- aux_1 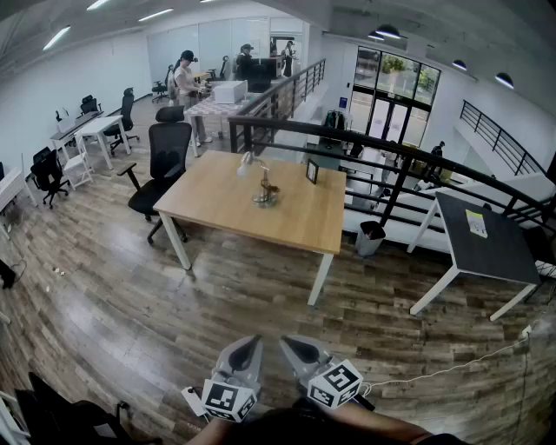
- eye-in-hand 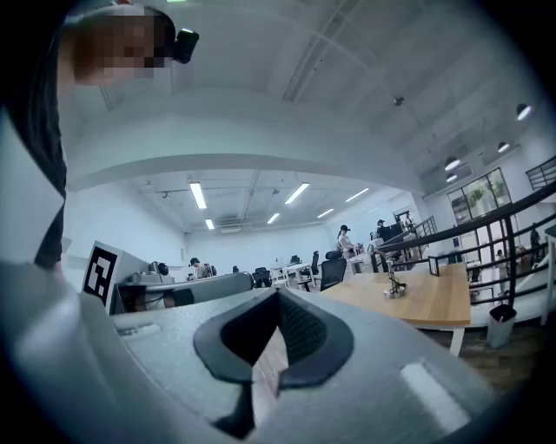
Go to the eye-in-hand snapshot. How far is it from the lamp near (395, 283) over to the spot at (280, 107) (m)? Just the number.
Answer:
2.36
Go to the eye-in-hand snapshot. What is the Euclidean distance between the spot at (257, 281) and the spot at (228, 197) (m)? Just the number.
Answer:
2.74
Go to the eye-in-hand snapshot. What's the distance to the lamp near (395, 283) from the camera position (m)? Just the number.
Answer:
0.67
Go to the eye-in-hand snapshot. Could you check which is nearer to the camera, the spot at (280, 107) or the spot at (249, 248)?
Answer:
spot at (280, 107)
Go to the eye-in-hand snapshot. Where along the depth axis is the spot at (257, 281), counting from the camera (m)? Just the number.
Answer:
3.48
